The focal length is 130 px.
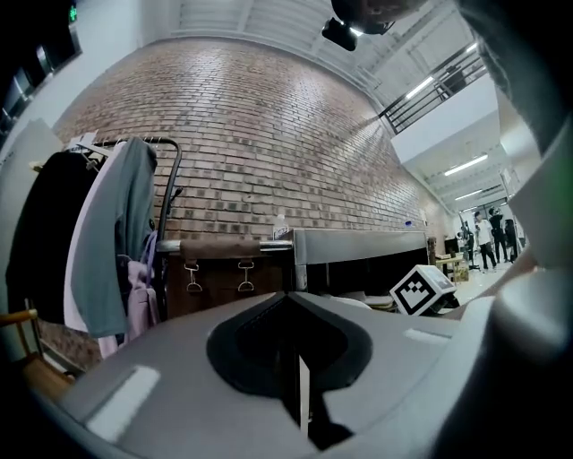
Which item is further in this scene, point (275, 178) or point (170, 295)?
point (275, 178)

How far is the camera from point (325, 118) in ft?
4.158

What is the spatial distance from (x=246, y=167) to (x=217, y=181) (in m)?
0.203

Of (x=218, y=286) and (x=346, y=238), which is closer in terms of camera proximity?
(x=218, y=286)

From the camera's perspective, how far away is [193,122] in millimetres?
696

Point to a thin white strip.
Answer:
(304, 397)

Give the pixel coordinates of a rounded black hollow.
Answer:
(286, 345)

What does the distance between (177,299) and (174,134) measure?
3.301ft

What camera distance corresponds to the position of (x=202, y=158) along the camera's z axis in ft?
2.248

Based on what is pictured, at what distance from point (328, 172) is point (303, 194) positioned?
34.9 centimetres

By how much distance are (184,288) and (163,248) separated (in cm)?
9.1

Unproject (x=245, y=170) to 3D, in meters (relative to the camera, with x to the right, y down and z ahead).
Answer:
(-0.246, -0.341, 0.773)

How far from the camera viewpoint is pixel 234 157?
76.1 cm

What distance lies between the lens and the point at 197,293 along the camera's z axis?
22.7 cm

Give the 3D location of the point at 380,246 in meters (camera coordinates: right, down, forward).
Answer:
(0.288, 0.062, 0.360)

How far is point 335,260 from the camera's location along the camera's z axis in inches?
11.81

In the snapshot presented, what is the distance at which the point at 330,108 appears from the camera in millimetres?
1410

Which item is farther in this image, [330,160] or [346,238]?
[330,160]

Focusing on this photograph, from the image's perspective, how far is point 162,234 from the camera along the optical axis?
0.367m
